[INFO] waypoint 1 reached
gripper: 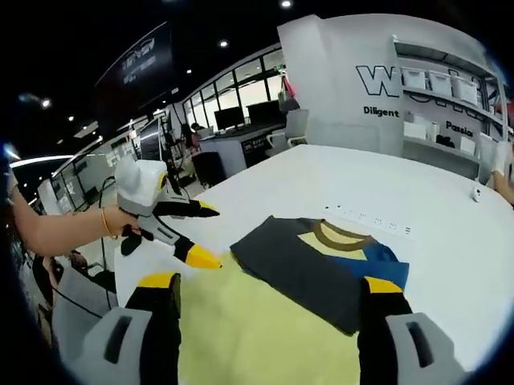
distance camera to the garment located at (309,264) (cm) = 29.0
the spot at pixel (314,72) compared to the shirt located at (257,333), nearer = shirt located at (257,333)
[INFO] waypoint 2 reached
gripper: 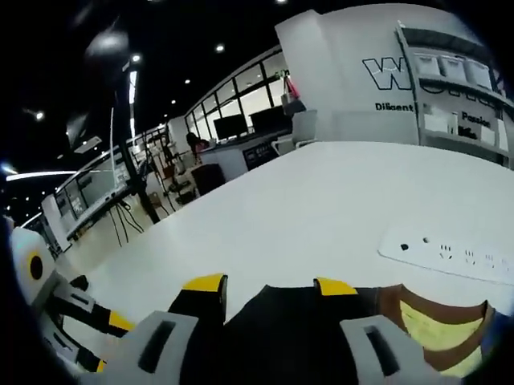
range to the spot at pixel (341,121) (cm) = 73.3
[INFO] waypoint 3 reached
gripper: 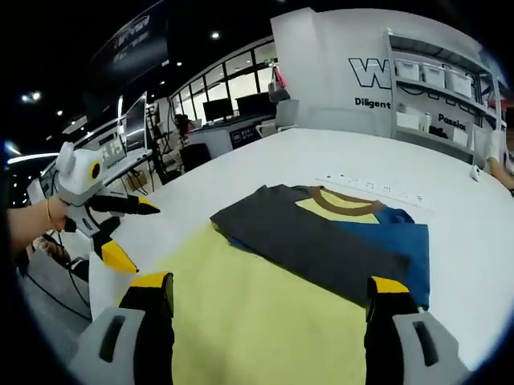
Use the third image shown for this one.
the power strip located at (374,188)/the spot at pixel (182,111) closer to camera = power strip located at (374,188)
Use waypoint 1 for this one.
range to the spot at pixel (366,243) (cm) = 29.7
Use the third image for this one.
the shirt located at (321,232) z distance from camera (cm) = 23.6
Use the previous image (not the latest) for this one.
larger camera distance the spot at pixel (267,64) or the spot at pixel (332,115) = spot at pixel (267,64)
